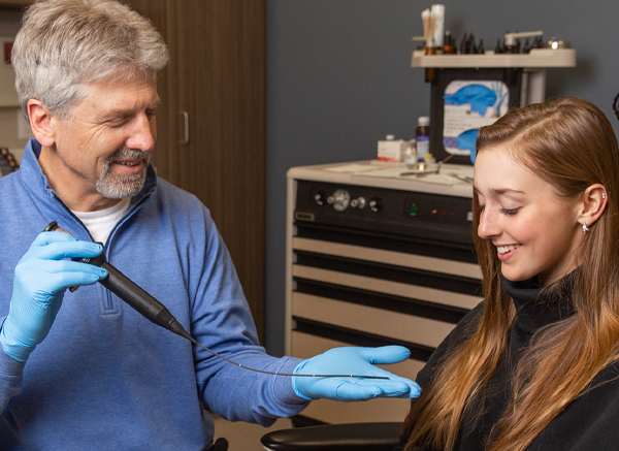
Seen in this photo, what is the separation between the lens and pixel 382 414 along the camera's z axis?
2.16 meters

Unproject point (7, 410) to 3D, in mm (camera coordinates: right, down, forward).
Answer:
(-512, 313, 1102)

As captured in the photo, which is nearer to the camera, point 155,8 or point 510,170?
point 510,170

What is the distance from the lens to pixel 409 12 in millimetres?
2537

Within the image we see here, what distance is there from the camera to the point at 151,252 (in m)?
1.23

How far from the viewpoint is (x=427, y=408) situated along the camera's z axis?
1234mm

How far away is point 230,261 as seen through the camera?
1.39 metres

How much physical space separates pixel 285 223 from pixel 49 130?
1.87m

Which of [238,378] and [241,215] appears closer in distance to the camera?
[238,378]

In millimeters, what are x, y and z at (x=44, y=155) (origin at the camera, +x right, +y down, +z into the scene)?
(-487, -129, 1195)

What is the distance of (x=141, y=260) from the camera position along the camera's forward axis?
121cm

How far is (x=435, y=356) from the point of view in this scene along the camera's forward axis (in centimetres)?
133

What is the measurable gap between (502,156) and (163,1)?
5.50 feet

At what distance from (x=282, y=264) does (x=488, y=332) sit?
187cm

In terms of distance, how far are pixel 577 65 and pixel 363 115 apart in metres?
0.86

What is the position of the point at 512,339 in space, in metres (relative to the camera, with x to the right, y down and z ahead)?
(0.36, 0.20, 1.15)

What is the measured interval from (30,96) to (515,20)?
5.89 ft

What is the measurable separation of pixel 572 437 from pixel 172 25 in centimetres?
197

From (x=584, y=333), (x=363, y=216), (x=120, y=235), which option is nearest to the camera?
(x=584, y=333)

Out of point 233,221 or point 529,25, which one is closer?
point 529,25

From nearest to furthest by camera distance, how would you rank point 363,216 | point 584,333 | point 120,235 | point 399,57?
point 584,333
point 120,235
point 363,216
point 399,57

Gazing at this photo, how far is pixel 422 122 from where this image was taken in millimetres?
2340

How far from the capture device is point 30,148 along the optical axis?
3.90 feet
